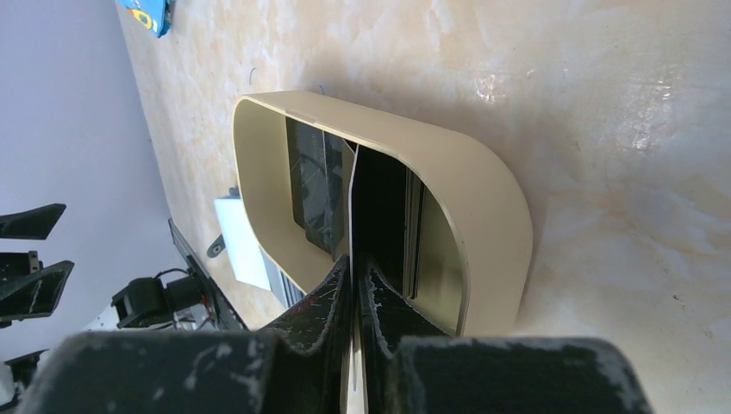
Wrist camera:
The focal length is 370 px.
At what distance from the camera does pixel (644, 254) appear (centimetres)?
~10.6 centimetres.
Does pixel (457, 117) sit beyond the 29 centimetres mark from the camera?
No.
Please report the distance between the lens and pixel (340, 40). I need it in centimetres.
~19.3 centimetres.
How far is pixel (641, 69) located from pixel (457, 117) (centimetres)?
~6.2 centimetres.
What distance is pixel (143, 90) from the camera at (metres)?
~0.771 metres.
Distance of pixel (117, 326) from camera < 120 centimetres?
Yes.
